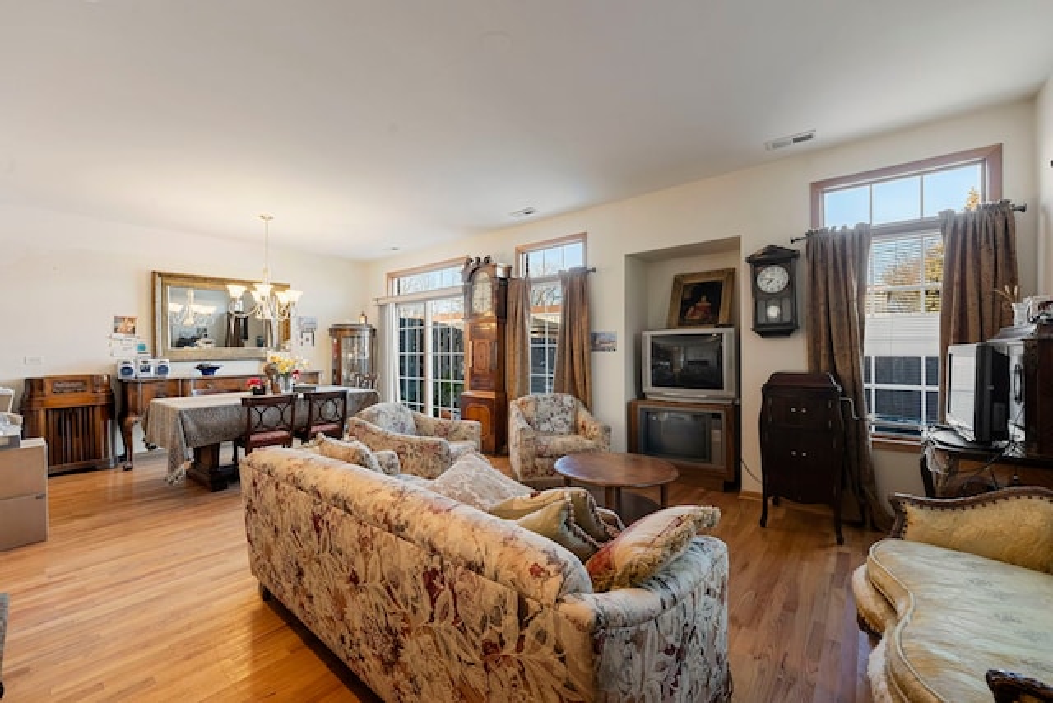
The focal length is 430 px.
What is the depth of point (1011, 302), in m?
2.619
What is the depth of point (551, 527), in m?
1.284
